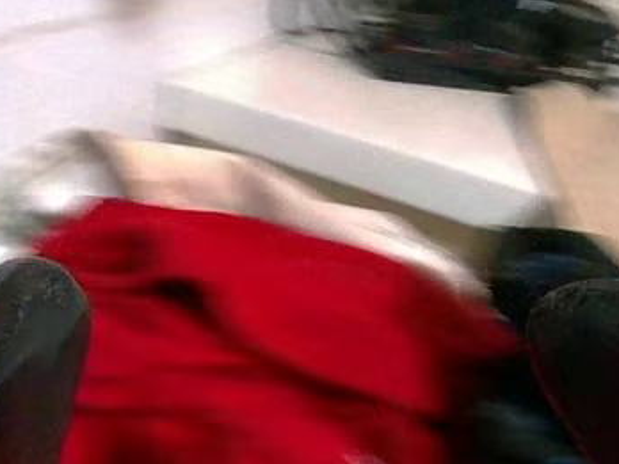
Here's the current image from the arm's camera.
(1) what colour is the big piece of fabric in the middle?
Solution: bright red
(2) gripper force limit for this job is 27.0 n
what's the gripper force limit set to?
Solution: the gripper force limit is 27.0 n.
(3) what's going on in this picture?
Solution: it's a blurry close-up from a gripper camera, with some crumpled fabric between the dark fingers and a pale, boxy object behind it.
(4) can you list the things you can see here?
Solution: some bright cloth, a pale flat-topped object, a dark jumble at the top and two gripper fingers.
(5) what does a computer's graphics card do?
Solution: it handles drawing the images and video that show up on the screen.
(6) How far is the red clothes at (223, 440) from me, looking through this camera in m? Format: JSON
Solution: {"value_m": 0.230}
